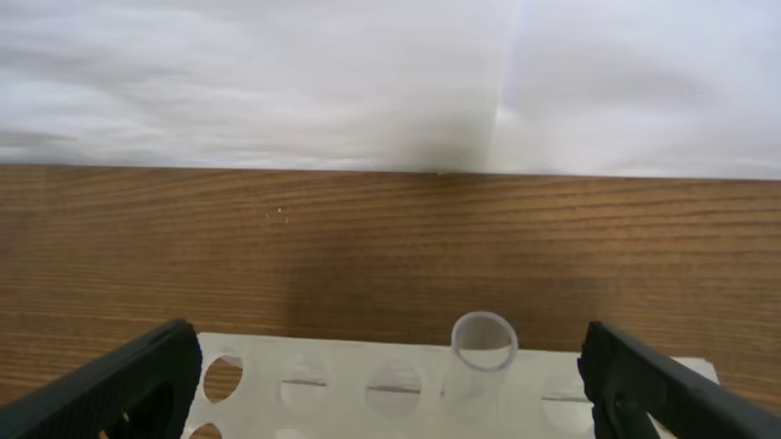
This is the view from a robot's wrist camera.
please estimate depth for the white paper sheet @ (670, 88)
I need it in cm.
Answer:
Looks like 21.5 cm.
